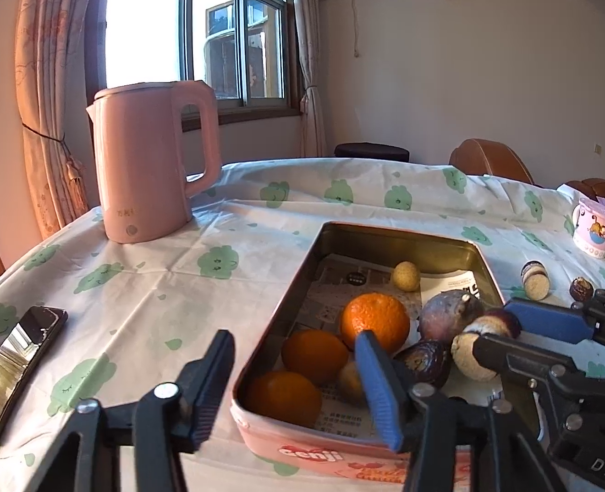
What is the depth separation between the spot at pixel (x=258, y=469) and the spot at pixel (x=505, y=117), the farther of the two (centimetres)?
164.7 cm.
Compute the depth of the spot at pixel (x=469, y=259) in camera coordinates. Answer in centimetres.
22.8 cm.
What's the depth to the spot at pixel (x=110, y=376) (centimetres)?
14.4 cm.
depth of the spot at pixel (x=245, y=476)
Answer in centimetres.
10.2 cm.
please estimate depth for the spot at pixel (x=396, y=257)
Answer in centimetres.
25.8 cm.
Distance, the spot at pixel (x=396, y=257) to the spot at pixel (x=258, y=469) (centimetres)?
21.4 cm.
Say the depth of the spot at pixel (x=402, y=199). Answer in centimetres.
40.4 cm.
